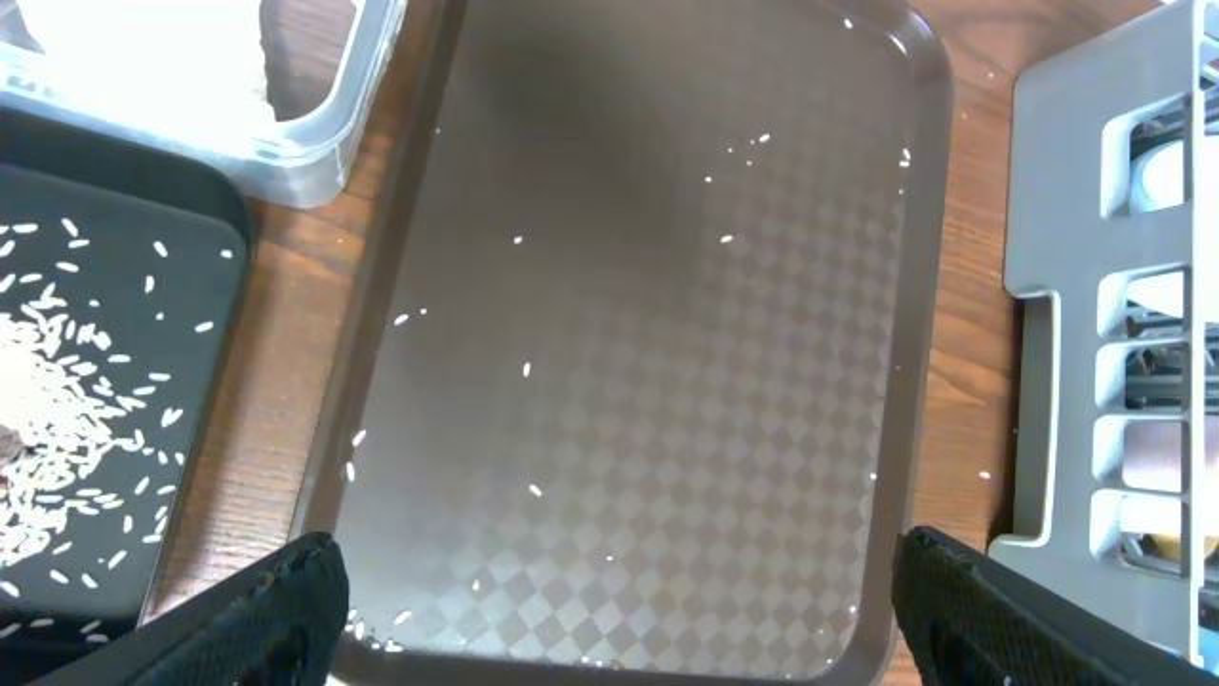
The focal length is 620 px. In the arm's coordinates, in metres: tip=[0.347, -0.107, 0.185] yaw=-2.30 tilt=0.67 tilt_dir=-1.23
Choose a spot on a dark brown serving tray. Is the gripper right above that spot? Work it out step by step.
Dark brown serving tray: pixel (648, 286)
Where the gripper would land: (454, 469)
Error right in the image ≈ 0.091 m
Error up in the image ≈ 0.090 m
Image right, in the arm's axes = (cos(yaw), sin(yaw)) = (cos(-2.30), sin(-2.30)) = (-0.666, -0.746)
Image up, in the arm's axes = (-sin(yaw), cos(yaw)) = (0.746, -0.666)
Move = error right × image right + error up × image up = 0.091 × (-0.666, -0.746) + 0.090 × (0.746, -0.666) = (0.007, -0.128) m
Target = tip + move = (0.347, -0.107) + (0.007, -0.128) = (0.354, -0.235) m
Distance to move = √(0.007² + (-0.128)²) = 0.128 m
Lined up (within 0.02 m)? 0.128 ≥ 0.02, so no
